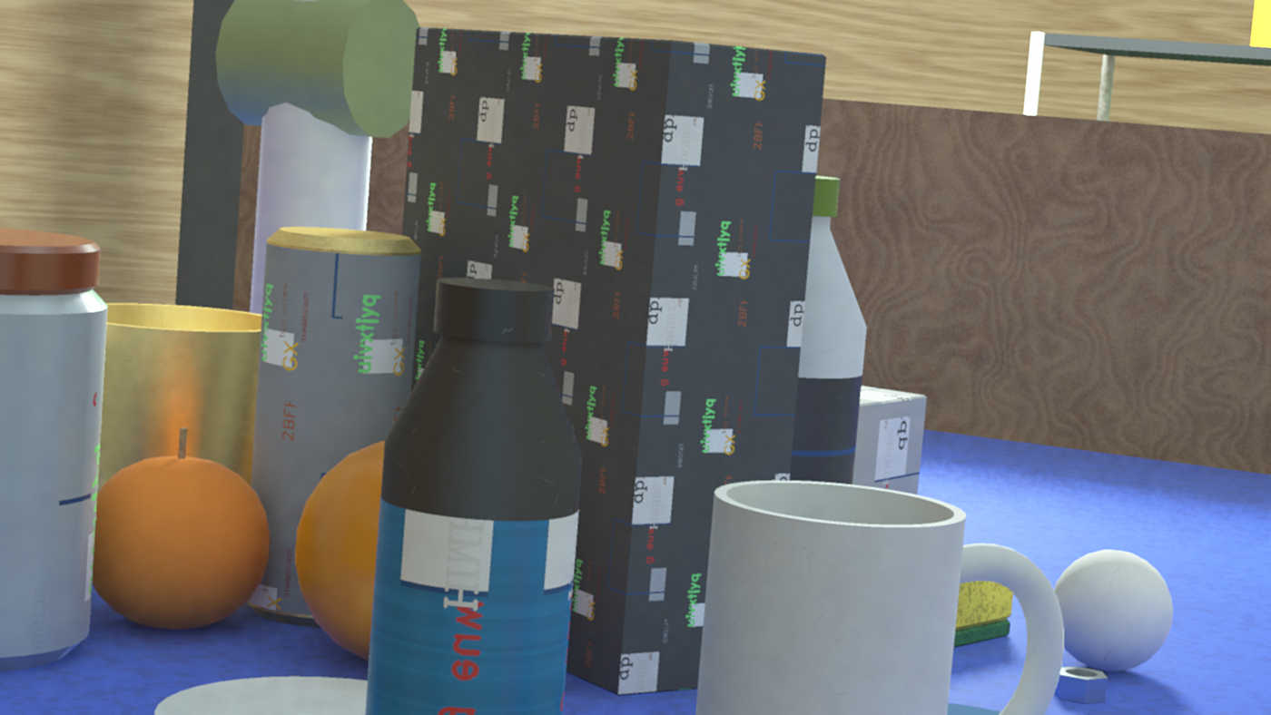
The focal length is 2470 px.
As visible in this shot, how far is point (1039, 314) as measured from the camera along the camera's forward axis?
1.465 metres

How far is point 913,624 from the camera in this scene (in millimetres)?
621

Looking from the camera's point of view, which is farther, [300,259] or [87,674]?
[300,259]

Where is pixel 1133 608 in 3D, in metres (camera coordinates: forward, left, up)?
(0.855, -0.173, -0.087)

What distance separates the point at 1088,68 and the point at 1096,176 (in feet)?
8.733

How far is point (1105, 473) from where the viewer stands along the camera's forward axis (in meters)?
1.373

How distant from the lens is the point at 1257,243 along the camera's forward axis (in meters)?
1.414

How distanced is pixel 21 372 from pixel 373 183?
90.1cm

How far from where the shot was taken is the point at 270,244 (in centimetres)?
84.0

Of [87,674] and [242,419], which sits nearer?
[87,674]

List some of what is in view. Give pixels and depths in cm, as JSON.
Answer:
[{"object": "box", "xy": [642, 280], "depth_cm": 77.2}, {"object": "bottle", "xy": [477, 517], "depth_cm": 60.9}]

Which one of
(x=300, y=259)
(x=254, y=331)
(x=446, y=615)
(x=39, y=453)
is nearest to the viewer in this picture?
(x=446, y=615)

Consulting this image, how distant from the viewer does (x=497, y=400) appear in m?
0.613

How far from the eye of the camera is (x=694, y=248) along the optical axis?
77.5cm

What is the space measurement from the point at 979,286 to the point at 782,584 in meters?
0.882

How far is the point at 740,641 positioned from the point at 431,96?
321mm

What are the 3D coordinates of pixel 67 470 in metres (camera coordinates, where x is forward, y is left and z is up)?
(0.754, 0.174, -0.035)

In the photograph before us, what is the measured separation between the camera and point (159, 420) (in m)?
0.876
